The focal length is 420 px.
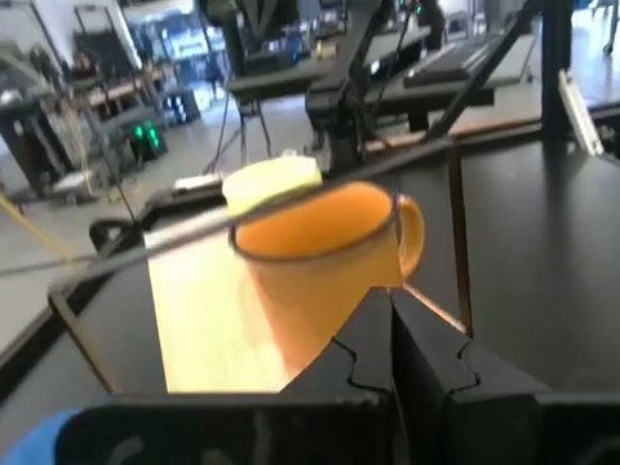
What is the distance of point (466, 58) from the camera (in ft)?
3.323

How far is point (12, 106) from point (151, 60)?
1.324m

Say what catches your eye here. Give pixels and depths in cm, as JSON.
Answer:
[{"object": "orange-brown mug", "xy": [320, 258], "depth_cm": 23.2}]

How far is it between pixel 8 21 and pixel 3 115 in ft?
2.742

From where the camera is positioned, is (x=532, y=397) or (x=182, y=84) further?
(x=182, y=84)

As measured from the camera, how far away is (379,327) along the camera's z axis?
0.259ft

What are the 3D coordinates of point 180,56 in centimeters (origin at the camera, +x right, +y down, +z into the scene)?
(-135.5, -185.9, 455.9)

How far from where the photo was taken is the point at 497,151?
677 mm

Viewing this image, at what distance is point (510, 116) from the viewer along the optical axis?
0.789m

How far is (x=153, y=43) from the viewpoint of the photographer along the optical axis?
14.548 ft

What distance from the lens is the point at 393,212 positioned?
0.833 feet

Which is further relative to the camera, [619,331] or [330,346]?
[619,331]

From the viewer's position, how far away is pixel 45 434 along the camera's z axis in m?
0.350

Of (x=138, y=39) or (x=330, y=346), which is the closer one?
(x=330, y=346)

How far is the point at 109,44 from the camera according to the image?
14.076 feet

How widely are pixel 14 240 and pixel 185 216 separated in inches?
152.86

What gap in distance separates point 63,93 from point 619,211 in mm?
4884

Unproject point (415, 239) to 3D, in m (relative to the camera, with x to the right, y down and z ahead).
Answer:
(0.081, 0.005, 0.313)
